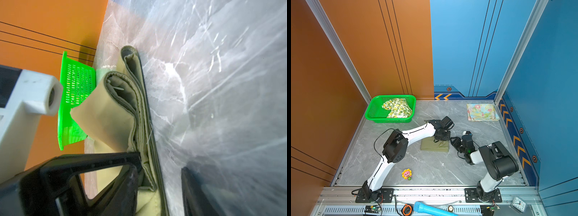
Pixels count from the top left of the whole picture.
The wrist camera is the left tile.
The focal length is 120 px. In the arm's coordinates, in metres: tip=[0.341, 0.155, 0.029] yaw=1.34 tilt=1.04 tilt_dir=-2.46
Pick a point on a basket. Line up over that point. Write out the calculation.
Basket: at (75, 89)
Going straight down, the gripper lands at: (176, 167)
Error right in the image ≈ -0.368 m
Error up in the image ≈ 0.119 m
Image right, in the arm's axes = (cos(yaw), sin(yaw)) = (cos(1.34), sin(1.34)) = (0.229, 0.973)
Image up, in the arm's axes = (-sin(yaw), cos(yaw)) = (-0.973, 0.229)
Move = error right × image right + error up × image up = -0.368 × (0.229, 0.973) + 0.119 × (-0.973, 0.229) = (-0.200, -0.331) m
New position = tip + move = (0.341, 0.155) + (-0.200, -0.331) = (0.141, -0.176) m
Distance to move = √((-0.200)² + (-0.331)²) = 0.387 m
Lined up before moving (within 0.02 m)? 0.387 ≥ 0.02, so no
